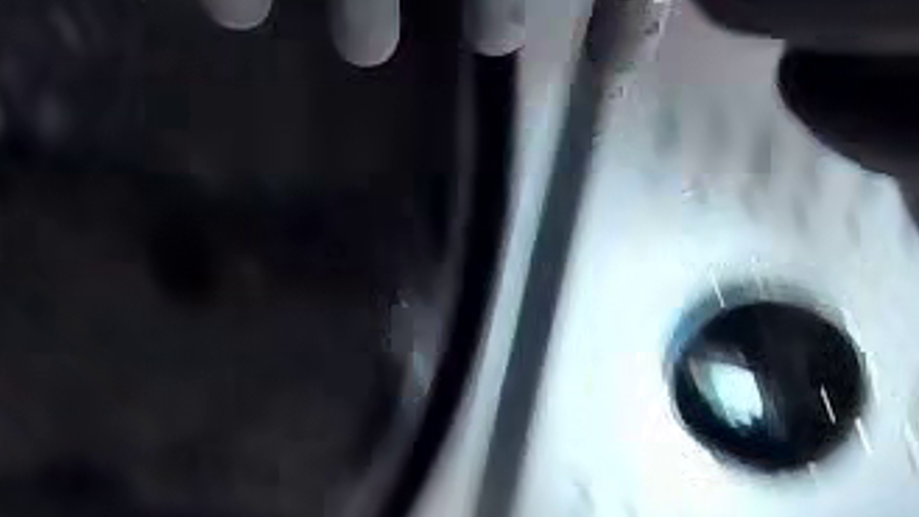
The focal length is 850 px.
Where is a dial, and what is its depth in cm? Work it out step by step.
Position in the image: (766, 381)
Edge pixels: (671, 356), (862, 411)
Size in the image = √((862 - 671)² + (411 - 356)²) = 199 px
Physical size ≈ 4.3 cm
Distance from the camera = focal length · physical size / size in the image = 850 · 4.3 / 199 = 18.4 cm
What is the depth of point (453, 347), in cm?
22.9
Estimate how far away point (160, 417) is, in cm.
26.0
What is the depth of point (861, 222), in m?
0.193
